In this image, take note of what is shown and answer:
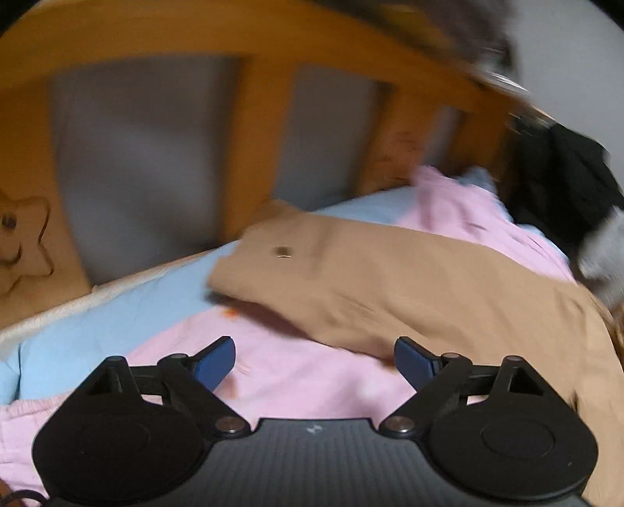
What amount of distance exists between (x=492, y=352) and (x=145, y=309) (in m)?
0.257

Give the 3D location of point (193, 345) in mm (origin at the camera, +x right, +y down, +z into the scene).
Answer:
(-73, 47, 158)

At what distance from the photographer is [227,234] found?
10.77 inches

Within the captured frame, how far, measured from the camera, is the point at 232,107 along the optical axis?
192 millimetres

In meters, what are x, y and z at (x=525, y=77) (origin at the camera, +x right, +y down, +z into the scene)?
(0.391, -0.353, 0.335)

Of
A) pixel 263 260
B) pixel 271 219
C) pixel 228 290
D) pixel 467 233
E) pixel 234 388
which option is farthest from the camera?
pixel 467 233

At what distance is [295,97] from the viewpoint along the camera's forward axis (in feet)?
0.766

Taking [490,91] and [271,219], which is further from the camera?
[490,91]

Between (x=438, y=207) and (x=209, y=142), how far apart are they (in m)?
0.298

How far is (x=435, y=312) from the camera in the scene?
0.208 meters

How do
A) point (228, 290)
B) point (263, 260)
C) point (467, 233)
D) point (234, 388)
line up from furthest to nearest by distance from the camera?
point (467, 233) > point (263, 260) > point (228, 290) > point (234, 388)

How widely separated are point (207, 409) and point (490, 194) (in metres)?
0.520

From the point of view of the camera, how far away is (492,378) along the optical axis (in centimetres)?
8.2

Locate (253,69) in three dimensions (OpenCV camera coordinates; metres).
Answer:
(-0.046, -0.150, 0.177)

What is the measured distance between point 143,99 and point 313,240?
177mm

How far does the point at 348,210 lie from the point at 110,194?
0.795 ft

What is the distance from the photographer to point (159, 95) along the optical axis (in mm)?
150

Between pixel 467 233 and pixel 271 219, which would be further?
pixel 467 233

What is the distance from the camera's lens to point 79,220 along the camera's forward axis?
0.161 metres

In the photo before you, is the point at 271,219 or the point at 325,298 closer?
the point at 325,298

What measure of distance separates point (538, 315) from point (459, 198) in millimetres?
210

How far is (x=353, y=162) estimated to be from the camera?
13.90 inches

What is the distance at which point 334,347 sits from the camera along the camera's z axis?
18.7 cm
